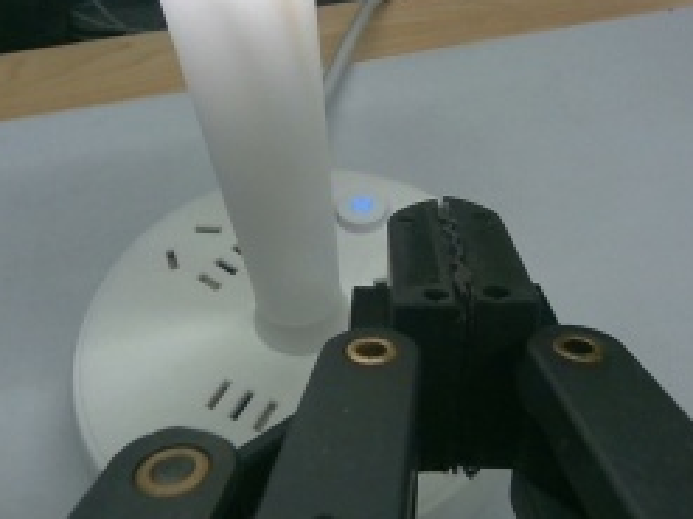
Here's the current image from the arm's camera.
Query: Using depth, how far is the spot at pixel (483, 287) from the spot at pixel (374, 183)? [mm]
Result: 113 mm
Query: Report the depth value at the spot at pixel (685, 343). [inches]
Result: 7.1 in
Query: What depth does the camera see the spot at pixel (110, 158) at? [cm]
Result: 25.0 cm
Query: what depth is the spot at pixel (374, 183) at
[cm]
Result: 18.9 cm
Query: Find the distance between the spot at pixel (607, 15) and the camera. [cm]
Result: 33.0 cm
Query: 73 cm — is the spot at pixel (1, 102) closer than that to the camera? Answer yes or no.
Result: Yes
